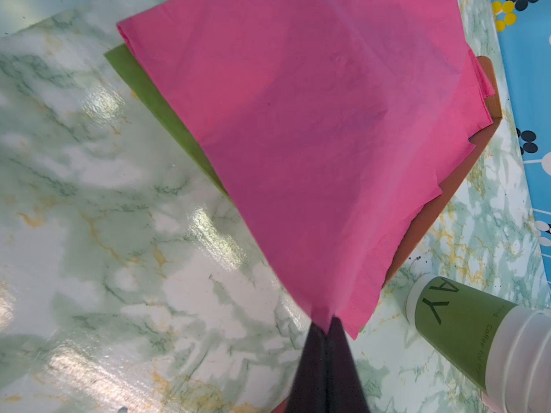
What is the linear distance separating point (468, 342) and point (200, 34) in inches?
11.93

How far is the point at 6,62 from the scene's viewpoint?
0.485 ft

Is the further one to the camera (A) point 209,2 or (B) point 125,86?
(B) point 125,86

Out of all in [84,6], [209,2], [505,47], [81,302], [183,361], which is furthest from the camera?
[505,47]

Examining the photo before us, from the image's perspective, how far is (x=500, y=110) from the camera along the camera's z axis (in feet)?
0.76

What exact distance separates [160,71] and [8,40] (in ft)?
0.30

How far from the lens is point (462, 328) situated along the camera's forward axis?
247 millimetres

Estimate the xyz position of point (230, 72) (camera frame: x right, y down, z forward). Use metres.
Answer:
(-0.018, -0.053, 0.116)

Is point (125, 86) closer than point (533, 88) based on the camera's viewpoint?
Yes

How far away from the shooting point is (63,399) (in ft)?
0.63

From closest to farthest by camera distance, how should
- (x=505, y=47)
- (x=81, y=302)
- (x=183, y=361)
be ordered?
(x=81, y=302)
(x=183, y=361)
(x=505, y=47)

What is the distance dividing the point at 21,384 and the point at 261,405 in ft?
0.52

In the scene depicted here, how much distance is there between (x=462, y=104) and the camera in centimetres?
22.4

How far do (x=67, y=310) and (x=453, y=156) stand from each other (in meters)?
0.30

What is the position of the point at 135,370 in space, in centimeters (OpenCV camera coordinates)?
(-8.6, 9.6, 20.5)

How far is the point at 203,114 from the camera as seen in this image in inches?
4.58

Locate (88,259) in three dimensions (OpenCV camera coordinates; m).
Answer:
(-0.104, 0.027, 0.181)

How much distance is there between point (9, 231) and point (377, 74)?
19.5cm

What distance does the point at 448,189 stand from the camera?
0.748ft

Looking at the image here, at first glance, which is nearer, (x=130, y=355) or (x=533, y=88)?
(x=130, y=355)

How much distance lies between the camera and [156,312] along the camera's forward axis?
0.665 feet

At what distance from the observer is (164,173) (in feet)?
0.61

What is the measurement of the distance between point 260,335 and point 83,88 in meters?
0.20
